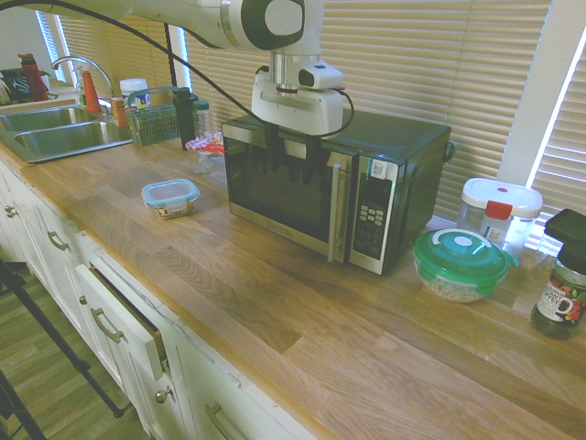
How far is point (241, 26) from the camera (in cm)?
49.4
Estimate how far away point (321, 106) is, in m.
0.579
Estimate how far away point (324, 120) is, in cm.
58.6
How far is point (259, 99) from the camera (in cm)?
68.8
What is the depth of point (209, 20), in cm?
53.6
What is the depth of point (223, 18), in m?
0.510
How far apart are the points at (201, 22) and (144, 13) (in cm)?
9.0
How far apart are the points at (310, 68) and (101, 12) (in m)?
0.299
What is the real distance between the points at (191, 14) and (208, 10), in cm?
3.0
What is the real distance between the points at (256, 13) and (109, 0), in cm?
18.8
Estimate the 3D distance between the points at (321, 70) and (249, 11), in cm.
14.4
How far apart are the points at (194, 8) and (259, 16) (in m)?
0.123
